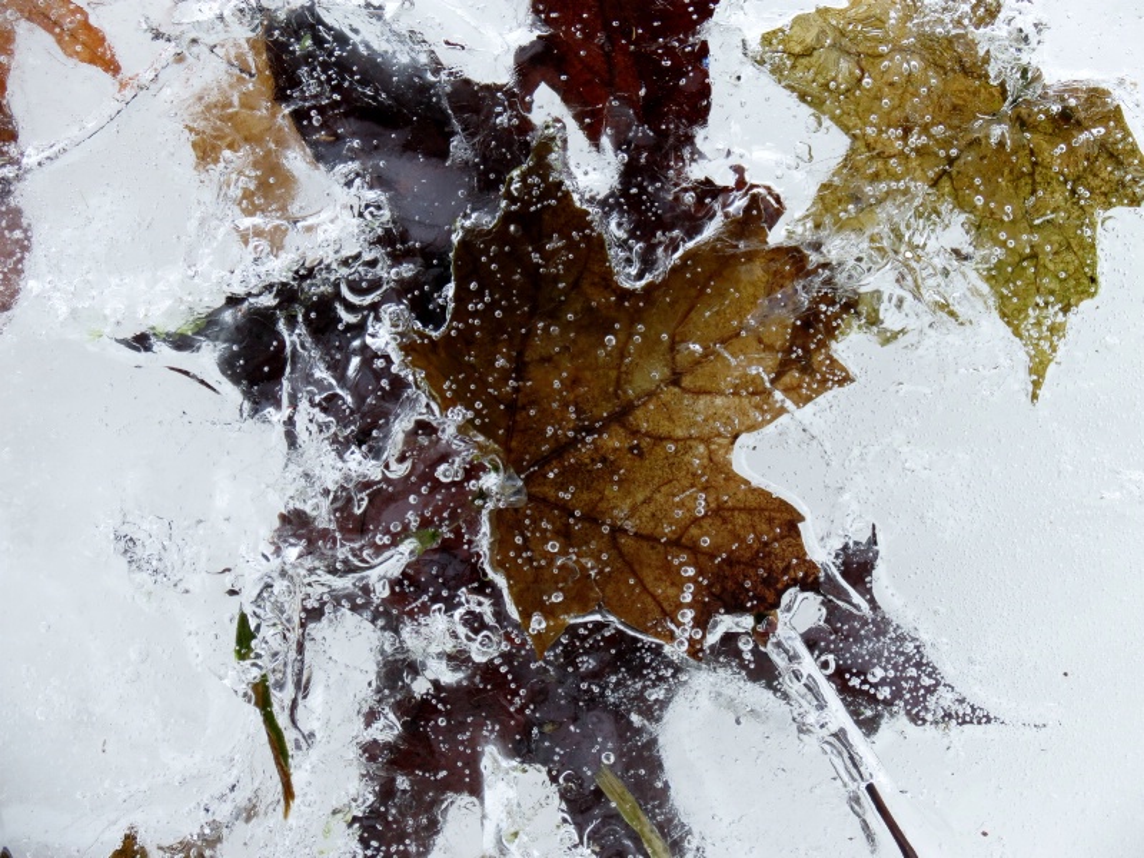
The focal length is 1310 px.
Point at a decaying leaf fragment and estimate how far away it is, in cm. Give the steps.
Location: (629, 408)
Edge pixels: (548, 133), (698, 648)
Span in pixels = √((698 − 548)² + (648 − 133)²) = 536 px
Real span ≈ 8.8 cm
Depth = focal length × real span ÷ span in pixels = 1310 × 8.8 ÷ 536 = 21.5 cm
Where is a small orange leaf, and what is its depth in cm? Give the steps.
Location: (250, 142)
Edge pixels: (230, 47), (273, 248)
Span in pixels = √((273 − 230)² + (248 − 47)²) = 206 px
Real span ≈ 3.7 cm
Depth = focal length × real span ÷ span in pixels = 1310 × 3.7 ÷ 206 = 23.5 cm
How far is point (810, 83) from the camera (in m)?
0.227
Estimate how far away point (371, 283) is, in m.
0.230
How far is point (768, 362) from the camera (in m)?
0.218
